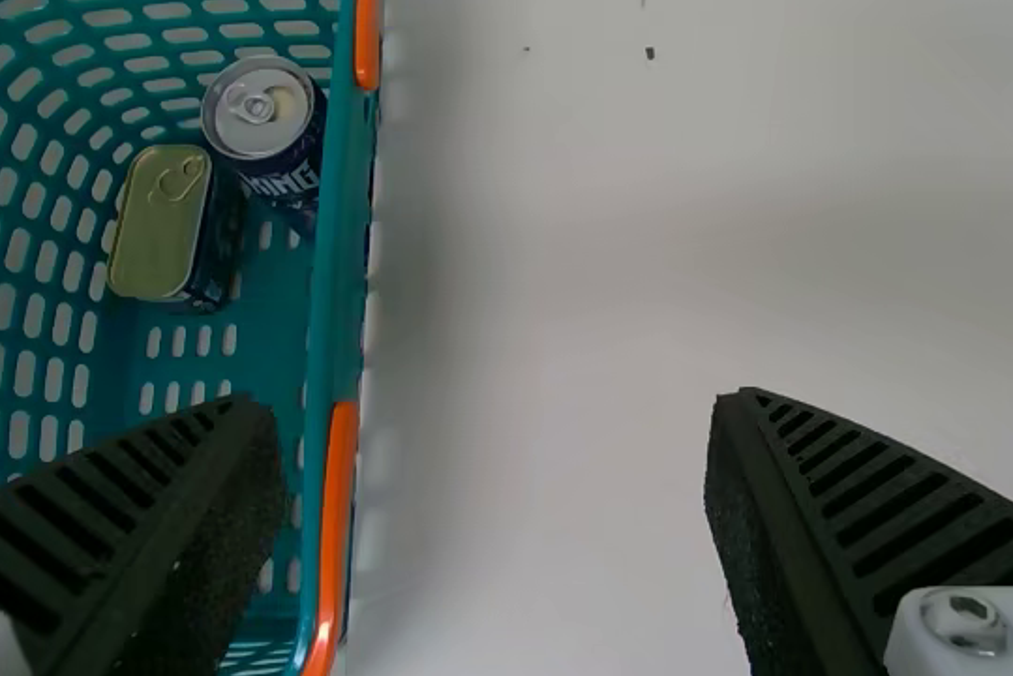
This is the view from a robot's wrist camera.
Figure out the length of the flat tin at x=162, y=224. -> 10.1 centimeters.
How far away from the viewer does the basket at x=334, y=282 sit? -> 25.5 centimeters.
